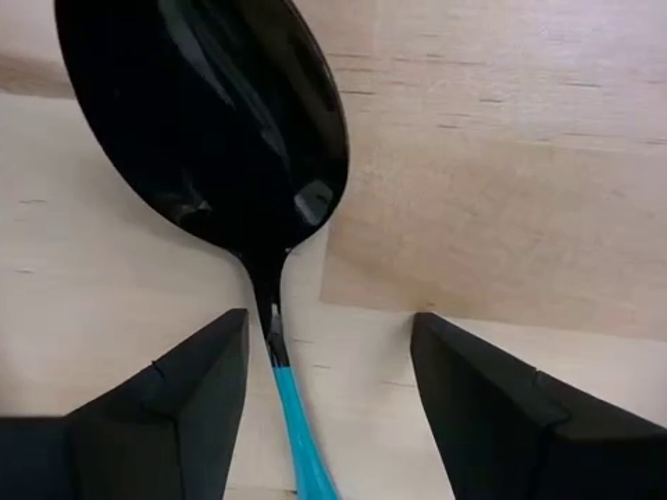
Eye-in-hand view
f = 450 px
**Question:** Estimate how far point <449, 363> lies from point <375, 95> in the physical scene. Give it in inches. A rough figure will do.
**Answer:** About 2 inches.

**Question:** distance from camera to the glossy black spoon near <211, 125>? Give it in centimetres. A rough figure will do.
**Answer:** About 8 centimetres.

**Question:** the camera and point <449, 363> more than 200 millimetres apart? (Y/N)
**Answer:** N.

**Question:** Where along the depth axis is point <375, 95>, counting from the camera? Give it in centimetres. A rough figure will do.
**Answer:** About 8 centimetres.

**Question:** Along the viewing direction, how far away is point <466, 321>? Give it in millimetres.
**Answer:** About 115 millimetres.

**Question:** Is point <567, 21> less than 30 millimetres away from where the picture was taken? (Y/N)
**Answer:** N.

